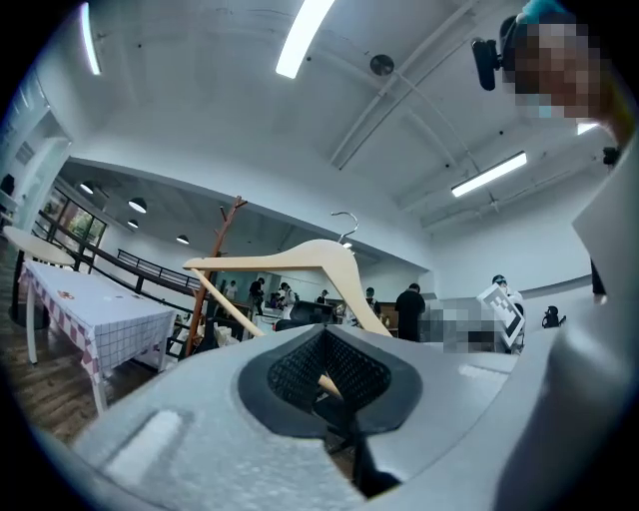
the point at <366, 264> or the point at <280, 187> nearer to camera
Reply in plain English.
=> Between the point at <366, 264> and the point at <280, 187>, the one more in the foreground is the point at <280, 187>.
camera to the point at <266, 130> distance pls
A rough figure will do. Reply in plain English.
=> By my estimate, the point at <266, 130> is 2.0 metres from the camera.
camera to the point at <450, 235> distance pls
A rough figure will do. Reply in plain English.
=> Measured from the camera, the point at <450, 235> is 2.7 metres away.
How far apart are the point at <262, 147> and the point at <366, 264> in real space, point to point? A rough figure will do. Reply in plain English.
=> The 3D distance between the point at <262, 147> and the point at <366, 264> comes to 4.5 metres.
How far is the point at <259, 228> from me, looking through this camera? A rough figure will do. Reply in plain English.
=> By my estimate, the point at <259, 228> is 5.1 metres from the camera.
